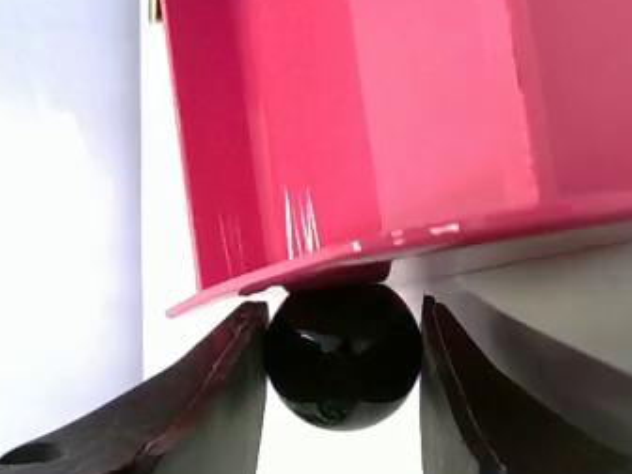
Checking: how far is the round black knob at (341,343) from my camera right now?
Answer: Approximately 5.0 in.
